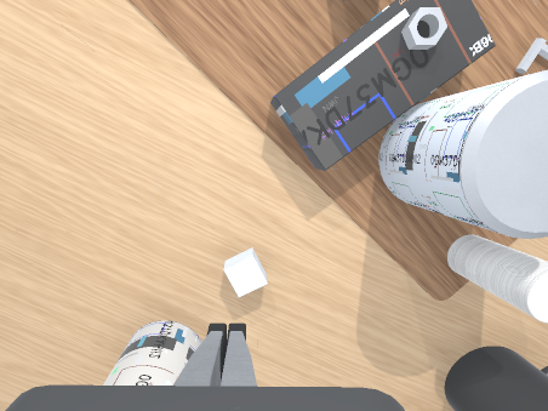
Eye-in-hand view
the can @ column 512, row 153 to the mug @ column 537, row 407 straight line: 185 millimetres.
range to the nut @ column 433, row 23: 227 millimetres.
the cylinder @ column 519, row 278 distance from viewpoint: 219 millimetres.
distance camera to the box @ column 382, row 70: 233 millimetres.
